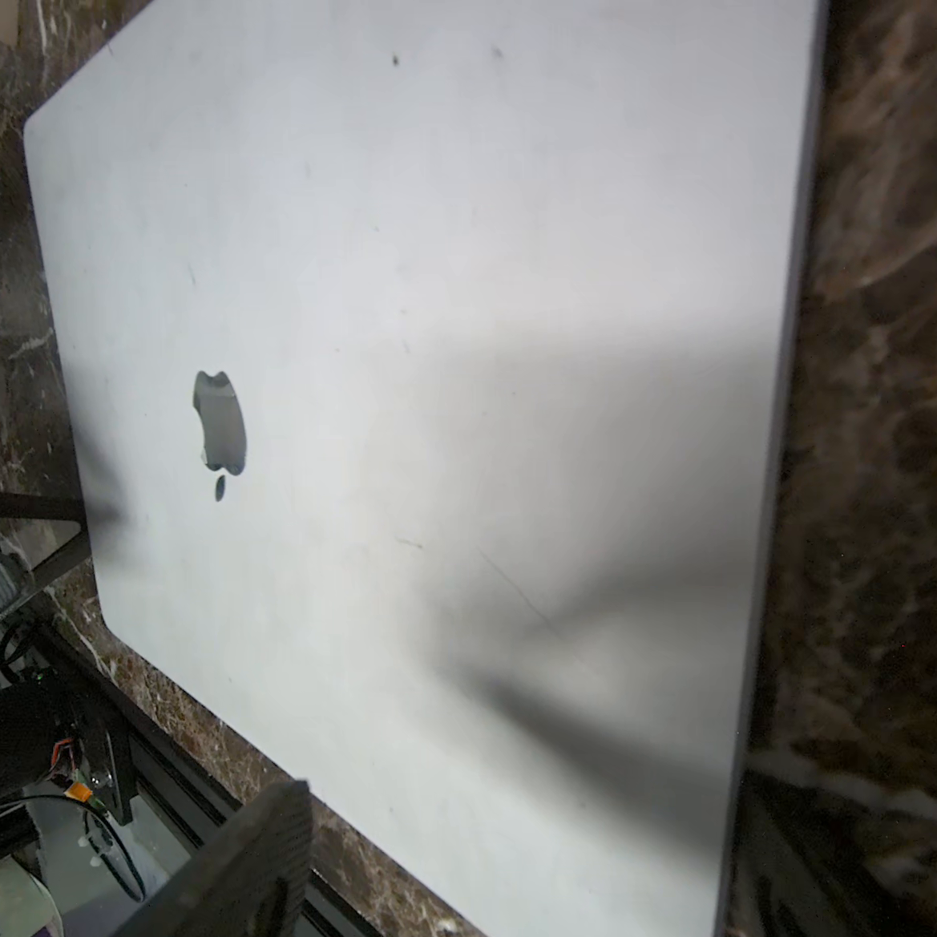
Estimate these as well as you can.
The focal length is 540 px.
(1) camera view, up or down, to get the fingers pointed at the apple logo
Solution: up
(2) What left-right shift would put the TCP in line with the apple logo? In cm, please. Count right as positive.
Solution: -9.7
(3) what's the forward distance to the apple logo from the fingertips along the tool axis
In cm, please.
Solution: 10.2
